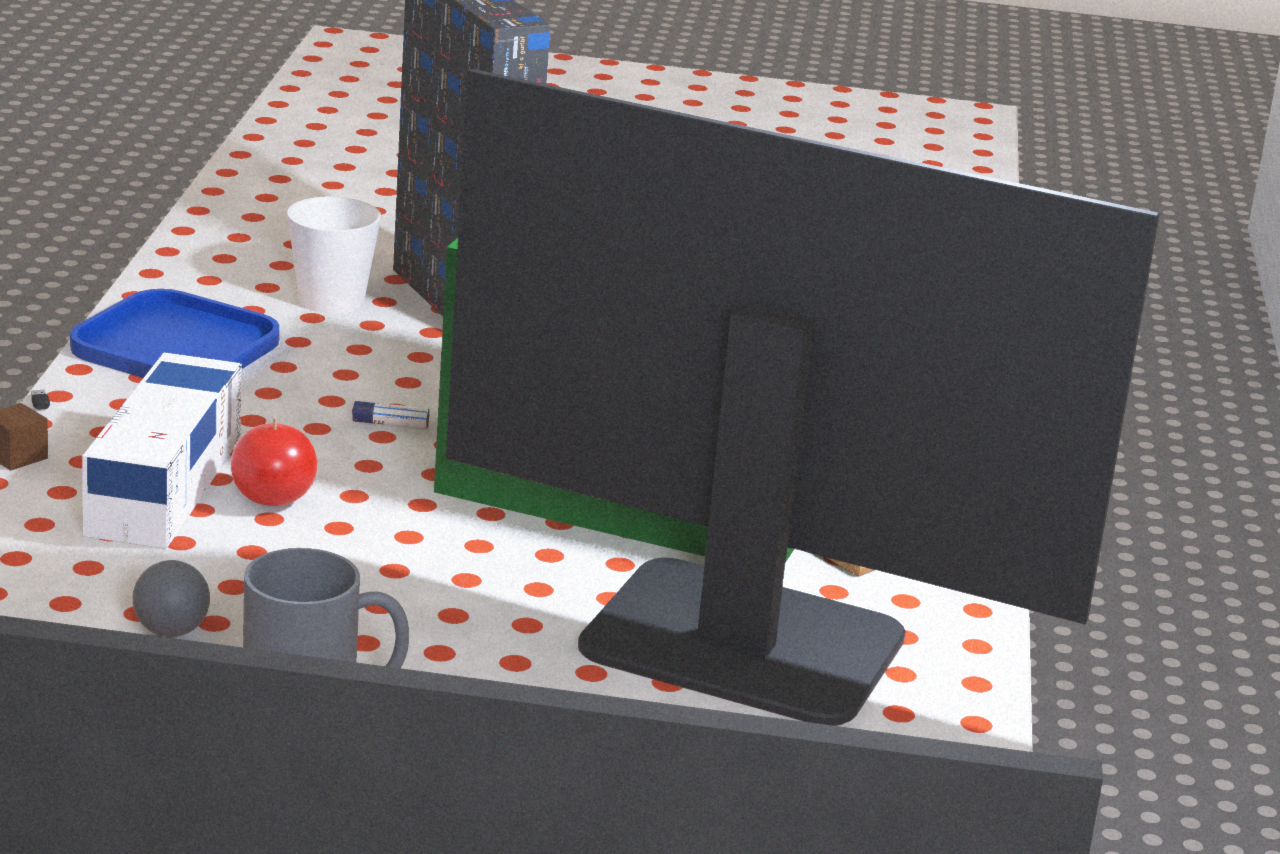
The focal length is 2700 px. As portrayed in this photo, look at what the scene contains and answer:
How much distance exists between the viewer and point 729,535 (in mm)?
1993

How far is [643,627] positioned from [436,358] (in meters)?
0.52

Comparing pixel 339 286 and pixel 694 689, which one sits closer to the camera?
pixel 694 689

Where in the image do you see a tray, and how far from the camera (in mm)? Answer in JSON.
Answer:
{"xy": [172, 330], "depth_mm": 2484}

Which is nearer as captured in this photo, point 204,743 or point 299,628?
point 204,743

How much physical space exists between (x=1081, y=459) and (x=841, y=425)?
0.18 meters

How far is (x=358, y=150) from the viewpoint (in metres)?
2.96

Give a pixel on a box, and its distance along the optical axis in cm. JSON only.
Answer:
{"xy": [161, 450], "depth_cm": 211.4}

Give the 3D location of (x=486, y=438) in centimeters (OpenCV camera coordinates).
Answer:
(-11.8, 0.9, 207.4)

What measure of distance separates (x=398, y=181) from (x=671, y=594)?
684 millimetres

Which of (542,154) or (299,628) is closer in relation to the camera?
(299,628)

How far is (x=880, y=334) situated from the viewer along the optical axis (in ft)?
6.28

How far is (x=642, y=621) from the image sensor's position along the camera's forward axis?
2.06 metres

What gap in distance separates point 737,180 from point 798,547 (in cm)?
28.5

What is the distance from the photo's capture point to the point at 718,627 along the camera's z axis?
2.03 meters

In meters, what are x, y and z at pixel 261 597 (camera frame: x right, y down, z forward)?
(-0.258, 0.116, 1.841)

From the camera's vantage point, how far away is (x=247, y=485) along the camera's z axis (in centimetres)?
217.0

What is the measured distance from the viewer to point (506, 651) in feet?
6.64

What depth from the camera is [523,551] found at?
7.102 feet
